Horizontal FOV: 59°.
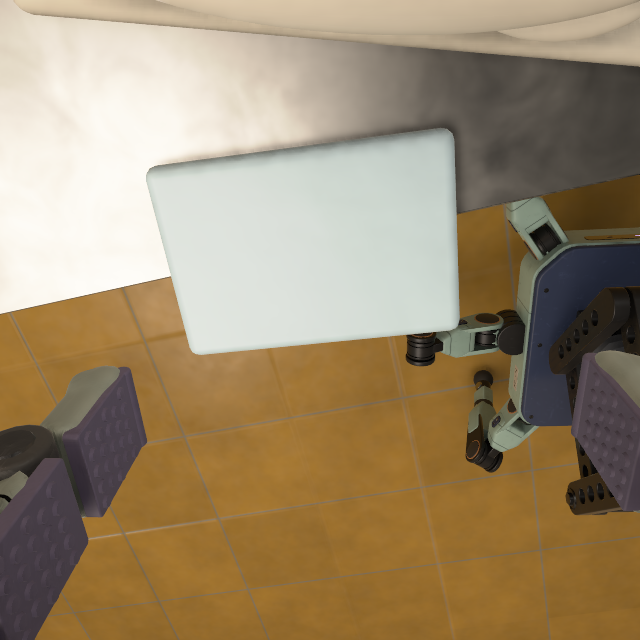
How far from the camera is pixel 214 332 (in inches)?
16.06

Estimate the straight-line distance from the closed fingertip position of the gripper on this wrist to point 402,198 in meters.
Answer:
0.246

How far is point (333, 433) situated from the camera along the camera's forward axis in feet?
4.928

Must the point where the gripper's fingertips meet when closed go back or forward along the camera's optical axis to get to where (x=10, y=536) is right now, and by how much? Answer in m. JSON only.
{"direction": "back", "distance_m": 0.048}

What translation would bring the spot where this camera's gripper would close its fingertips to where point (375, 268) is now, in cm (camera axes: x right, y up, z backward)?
(3.0, 5.4, -24.3)

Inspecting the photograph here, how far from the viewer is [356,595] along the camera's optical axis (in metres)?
1.763

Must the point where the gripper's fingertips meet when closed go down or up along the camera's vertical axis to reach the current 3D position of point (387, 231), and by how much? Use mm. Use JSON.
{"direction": "up", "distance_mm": 77}

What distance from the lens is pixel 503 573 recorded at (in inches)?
66.71

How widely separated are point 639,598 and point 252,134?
76.70 inches

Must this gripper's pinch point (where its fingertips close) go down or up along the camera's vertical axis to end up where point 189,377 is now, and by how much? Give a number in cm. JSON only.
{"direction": "down", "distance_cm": 12.9}

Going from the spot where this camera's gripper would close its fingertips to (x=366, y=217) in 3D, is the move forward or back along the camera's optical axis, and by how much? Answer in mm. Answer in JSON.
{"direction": "forward", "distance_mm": 228}

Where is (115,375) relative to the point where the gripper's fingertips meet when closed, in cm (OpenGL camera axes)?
(-5.6, 0.6, 0.7)

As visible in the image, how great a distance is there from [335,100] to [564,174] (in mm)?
156

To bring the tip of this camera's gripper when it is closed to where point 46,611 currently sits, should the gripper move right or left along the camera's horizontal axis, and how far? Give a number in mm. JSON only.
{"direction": "left", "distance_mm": 56}

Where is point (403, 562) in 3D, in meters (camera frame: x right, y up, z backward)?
(0.251, -0.730, -1.693)

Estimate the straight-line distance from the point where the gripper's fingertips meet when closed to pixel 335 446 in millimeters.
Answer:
1419

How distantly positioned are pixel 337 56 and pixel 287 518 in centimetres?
149.4

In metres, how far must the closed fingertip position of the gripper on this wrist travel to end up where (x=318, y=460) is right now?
1.451

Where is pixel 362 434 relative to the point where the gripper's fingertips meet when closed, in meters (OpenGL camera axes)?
(0.105, -0.286, -1.361)

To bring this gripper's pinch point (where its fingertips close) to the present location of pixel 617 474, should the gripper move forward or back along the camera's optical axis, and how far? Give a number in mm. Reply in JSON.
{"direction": "back", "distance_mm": 24}
